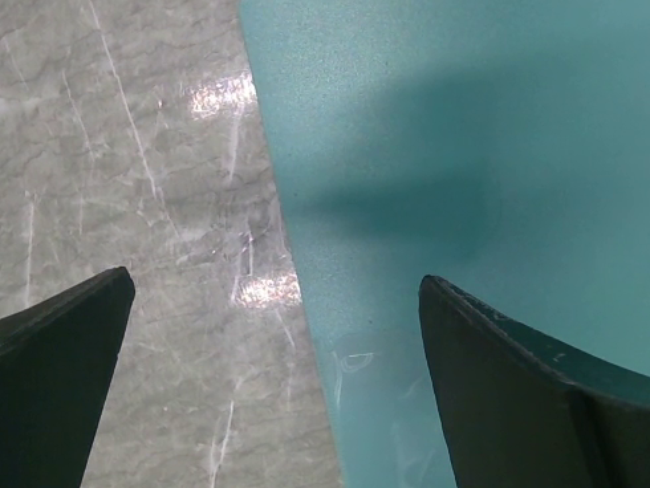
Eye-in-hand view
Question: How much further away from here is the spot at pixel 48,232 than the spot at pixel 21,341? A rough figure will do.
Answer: 141 mm

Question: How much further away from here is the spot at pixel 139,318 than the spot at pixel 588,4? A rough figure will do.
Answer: 48 mm

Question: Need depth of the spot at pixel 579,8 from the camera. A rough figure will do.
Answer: 191 mm

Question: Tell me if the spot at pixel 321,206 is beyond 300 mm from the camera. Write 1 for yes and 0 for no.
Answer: 0

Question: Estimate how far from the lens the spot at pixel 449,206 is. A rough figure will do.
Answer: 214 mm

